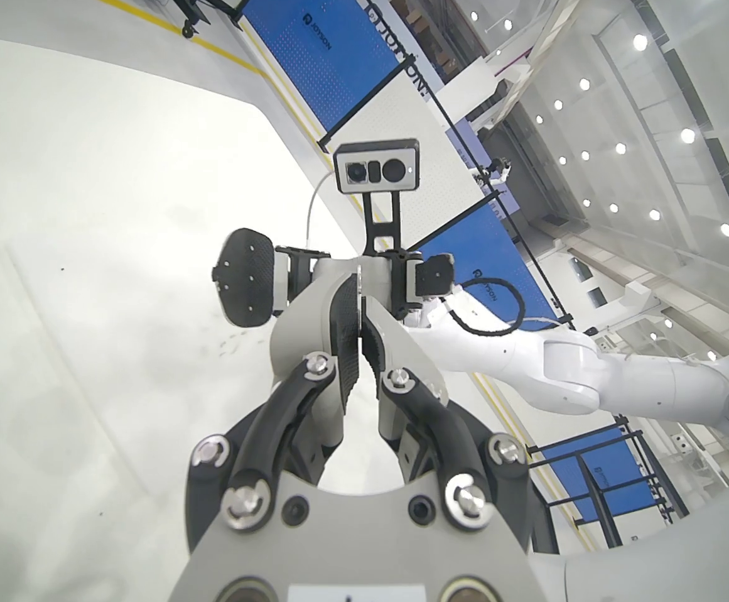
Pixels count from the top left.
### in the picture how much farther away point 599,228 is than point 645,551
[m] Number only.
5.54

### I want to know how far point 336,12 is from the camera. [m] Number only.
2.45

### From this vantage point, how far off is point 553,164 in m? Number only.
5.88

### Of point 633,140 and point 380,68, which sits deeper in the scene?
point 633,140

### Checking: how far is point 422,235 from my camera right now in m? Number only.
3.05

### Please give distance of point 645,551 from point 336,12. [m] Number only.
3.53

